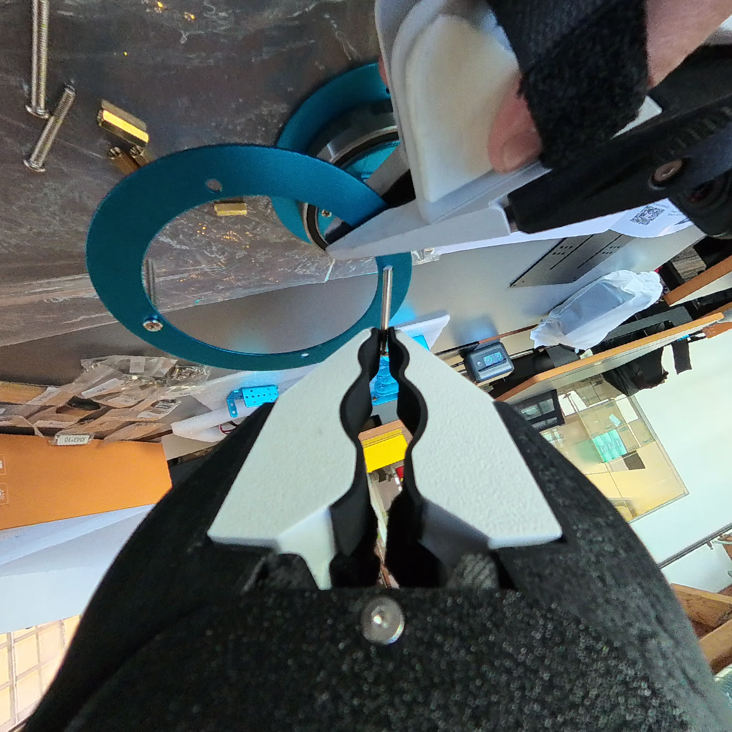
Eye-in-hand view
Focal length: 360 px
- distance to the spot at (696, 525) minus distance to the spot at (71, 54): 401.9 cm
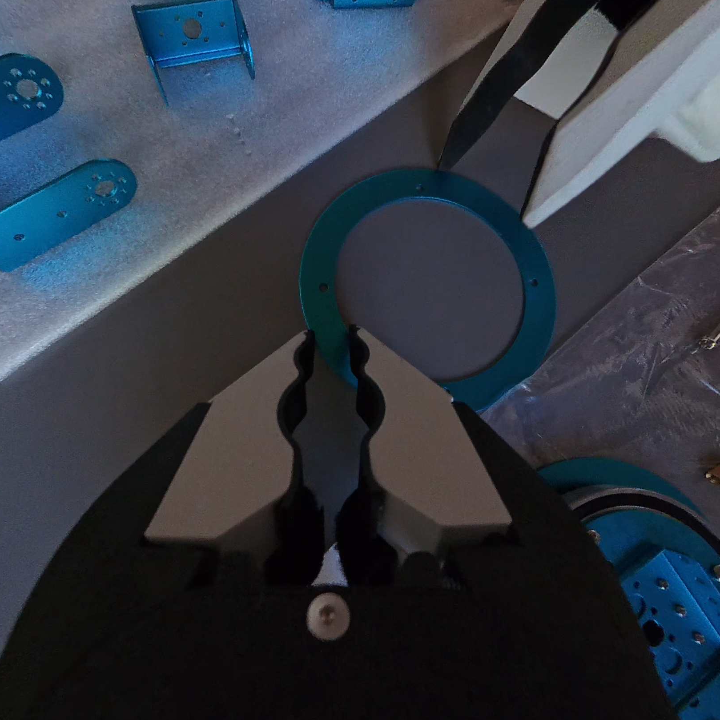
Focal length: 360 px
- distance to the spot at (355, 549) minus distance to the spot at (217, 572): 8.0 cm
